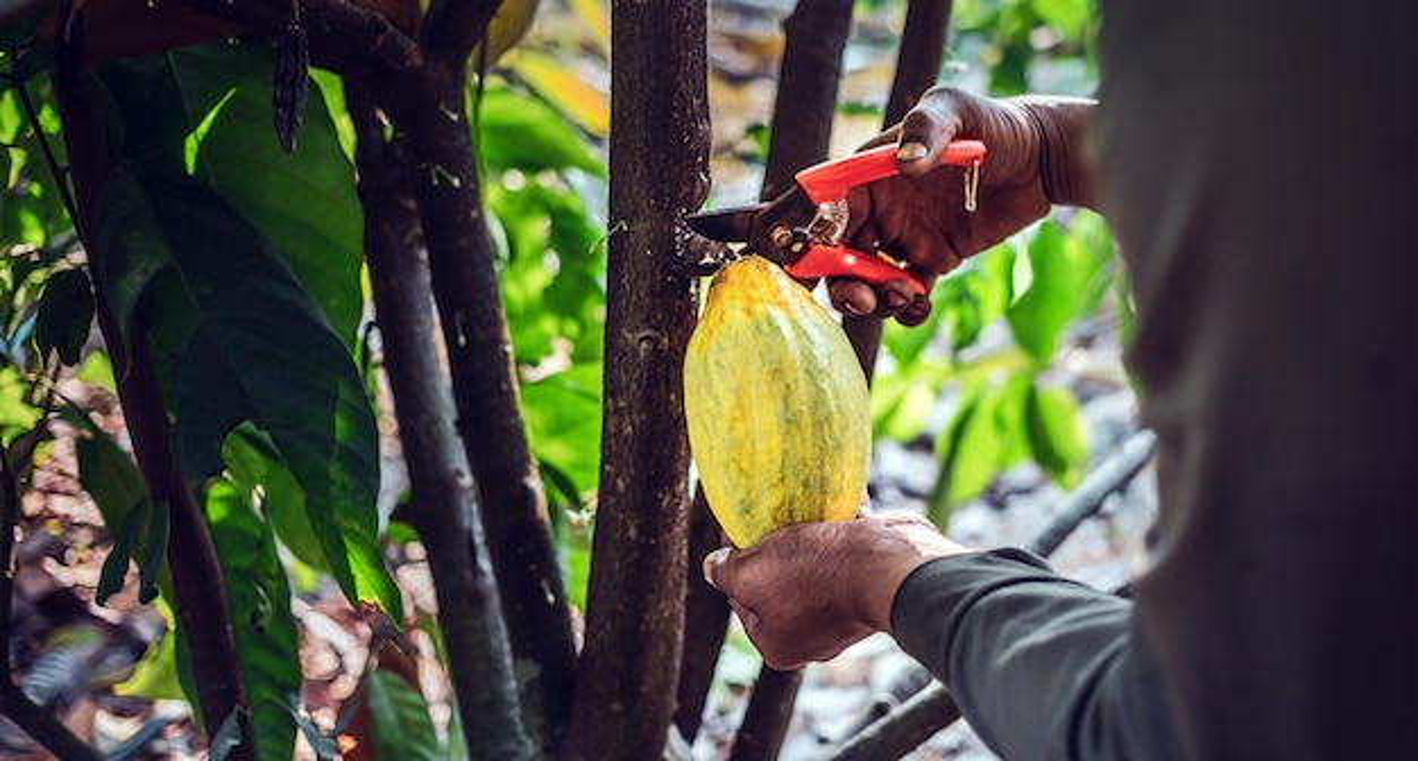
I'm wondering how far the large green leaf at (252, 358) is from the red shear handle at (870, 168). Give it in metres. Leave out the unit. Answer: 0.42
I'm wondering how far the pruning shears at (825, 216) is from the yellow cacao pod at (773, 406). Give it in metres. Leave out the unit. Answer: 0.17
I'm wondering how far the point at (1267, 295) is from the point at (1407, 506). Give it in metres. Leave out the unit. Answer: 0.12
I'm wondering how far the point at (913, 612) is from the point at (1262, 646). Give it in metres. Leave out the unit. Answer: 0.27
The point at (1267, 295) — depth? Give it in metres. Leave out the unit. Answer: 1.23
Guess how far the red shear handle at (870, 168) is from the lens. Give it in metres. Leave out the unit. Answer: 1.66
